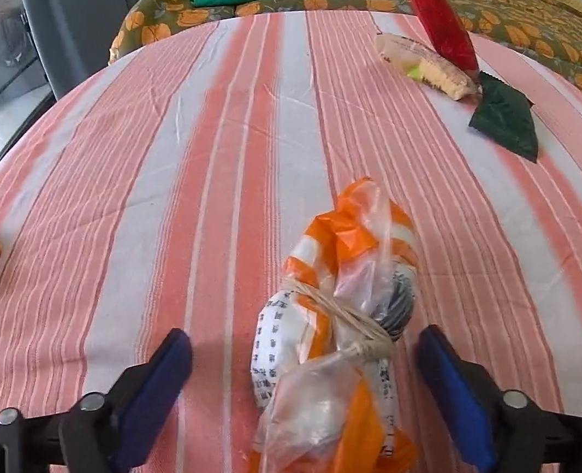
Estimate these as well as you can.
### If you measured from the camera, would the surface at (297, 346) or the surface at (381, 81) be closer?
the surface at (297, 346)

### At what distance from the camera does the surface at (398, 359) appear?
about 111 mm

### Say the depth of the surface at (29, 137).
about 235 mm

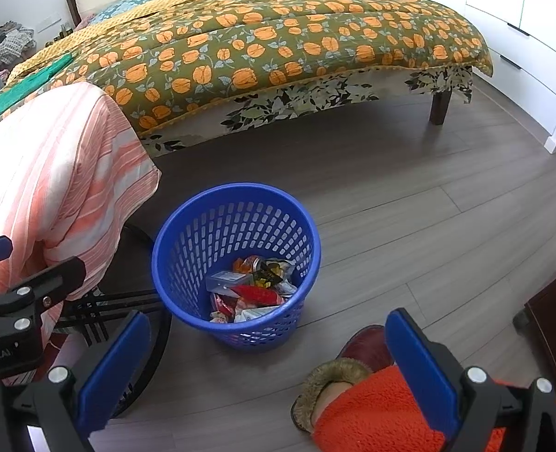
### If you measured from the camera, would the surface at (349, 318) or the surface at (219, 188) be closer?
the surface at (219, 188)

### At what distance from the camera does the surface at (415, 120) appear?
about 1015 mm

### Say the depth of the surface at (181, 185).
about 862 mm

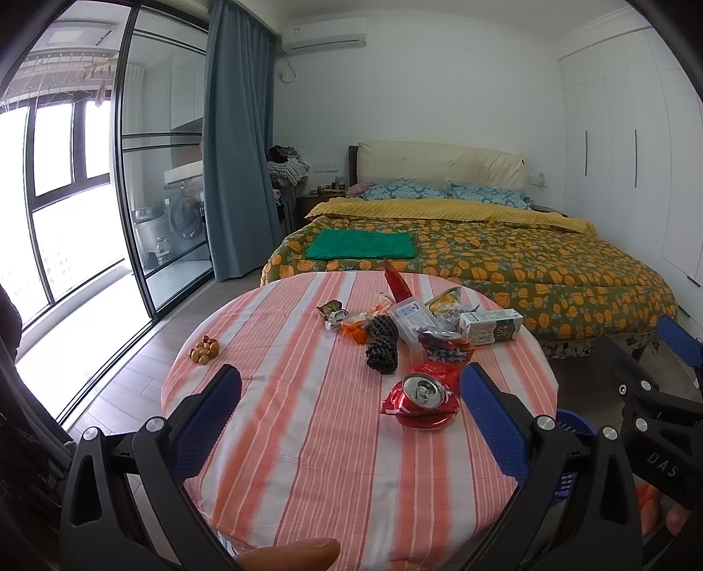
### If you measured from the camera, would the surface at (261, 158) or the surface at (474, 251) be closer?
the surface at (474, 251)

### At what distance from the camera does the surface at (282, 345) appear?
about 456 mm

### Say the depth of the surface at (335, 98).
about 2171 mm

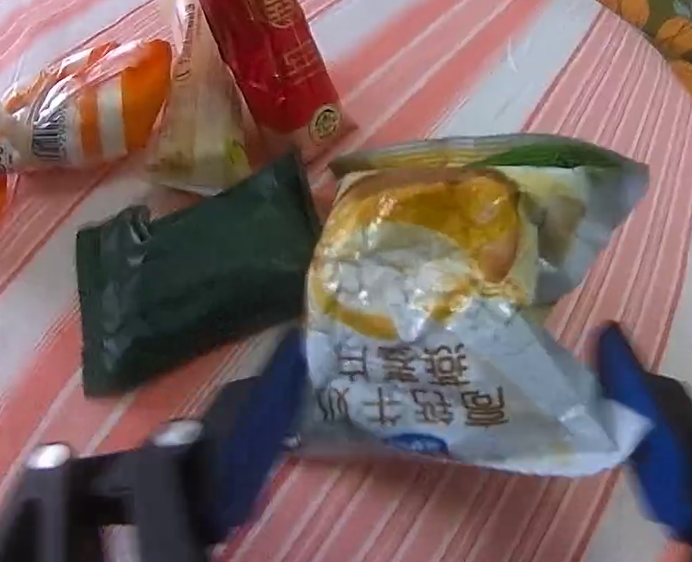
### If you measured from the camera, would the surface at (290, 72) or the surface at (627, 180) be closer?
the surface at (627, 180)

### At what distance from the camera does the surface at (214, 532) appear?
about 68 mm

### Say the depth of the surface at (477, 507).
about 119 mm

